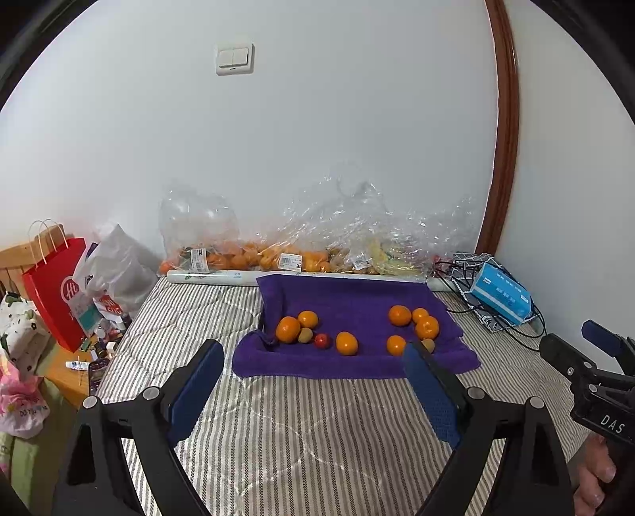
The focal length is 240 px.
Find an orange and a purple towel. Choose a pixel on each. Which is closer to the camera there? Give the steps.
Orange: pixel (287, 330), depth ≈ 36.0 cm
Purple towel: pixel (353, 305), depth ≈ 46.8 cm
Comparison: 36.0 < 46.8
Answer: orange
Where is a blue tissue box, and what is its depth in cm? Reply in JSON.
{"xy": [492, 285], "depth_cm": 43.1}
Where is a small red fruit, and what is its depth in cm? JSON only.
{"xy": [322, 341], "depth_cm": 36.3}
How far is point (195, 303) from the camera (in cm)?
44.5
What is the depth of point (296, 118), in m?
0.481
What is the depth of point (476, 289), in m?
0.464
